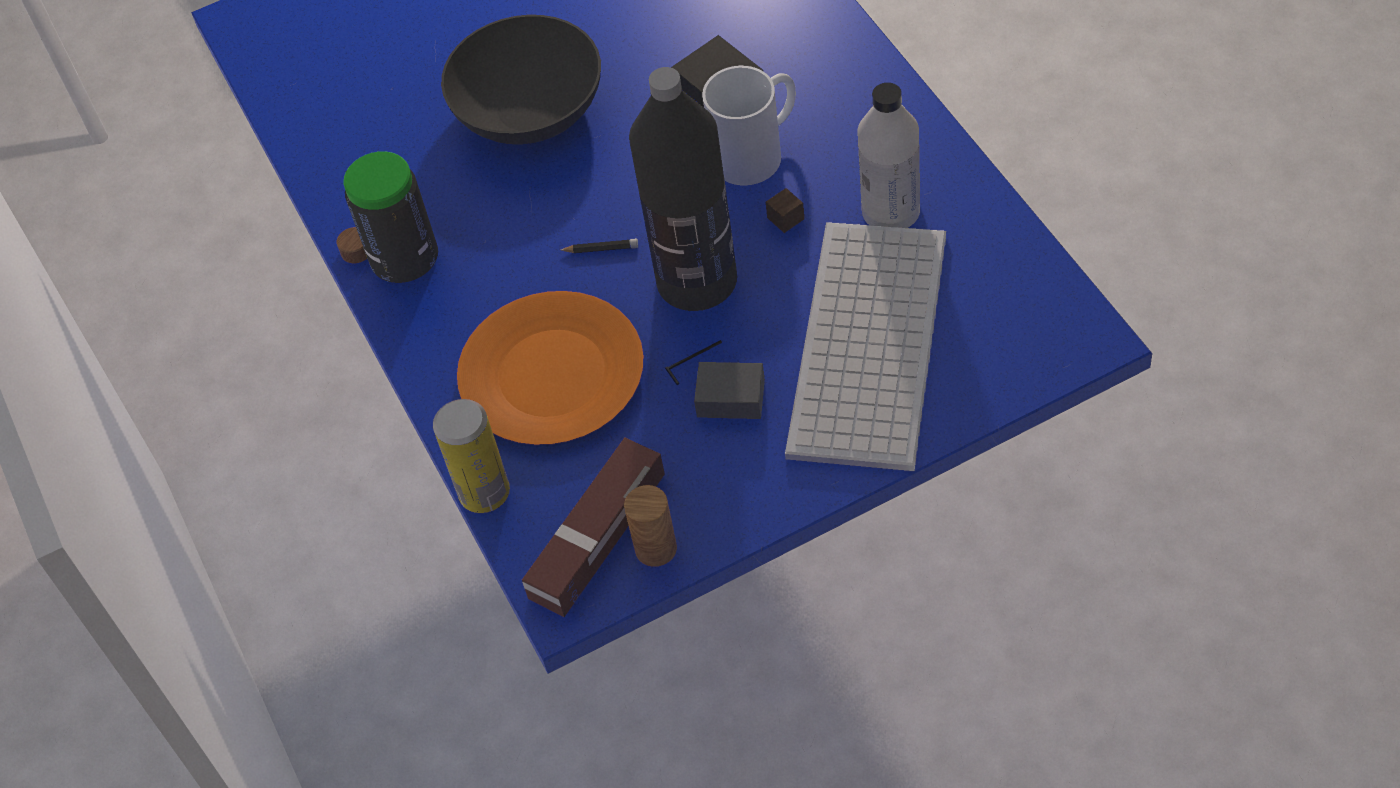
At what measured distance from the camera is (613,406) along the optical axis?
212.2cm

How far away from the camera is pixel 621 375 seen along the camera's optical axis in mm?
2147

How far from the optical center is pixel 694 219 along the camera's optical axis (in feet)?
6.82

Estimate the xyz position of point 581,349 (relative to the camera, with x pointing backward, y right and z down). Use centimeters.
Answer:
(-218.1, -12.5, -4.7)

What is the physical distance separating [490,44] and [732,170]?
13.64 inches

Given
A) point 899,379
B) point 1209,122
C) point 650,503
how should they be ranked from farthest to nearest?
point 1209,122, point 899,379, point 650,503

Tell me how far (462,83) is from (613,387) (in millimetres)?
466

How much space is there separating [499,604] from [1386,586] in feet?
4.07

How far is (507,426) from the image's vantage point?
2.12 m

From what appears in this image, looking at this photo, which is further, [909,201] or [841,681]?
[841,681]

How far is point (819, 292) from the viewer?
218.0 centimetres

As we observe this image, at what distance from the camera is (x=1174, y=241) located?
321.9 cm

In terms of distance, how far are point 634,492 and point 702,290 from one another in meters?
0.29

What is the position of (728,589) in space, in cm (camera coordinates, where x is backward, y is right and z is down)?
(-294.4, 4.1, 27.9)

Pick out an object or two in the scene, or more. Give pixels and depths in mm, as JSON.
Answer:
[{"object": "can", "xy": [471, 455], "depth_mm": 1991}, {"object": "keyboard", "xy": [867, 347], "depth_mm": 2134}]

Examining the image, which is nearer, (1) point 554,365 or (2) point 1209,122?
(1) point 554,365

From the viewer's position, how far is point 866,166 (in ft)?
7.10

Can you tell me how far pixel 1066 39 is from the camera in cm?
348.5
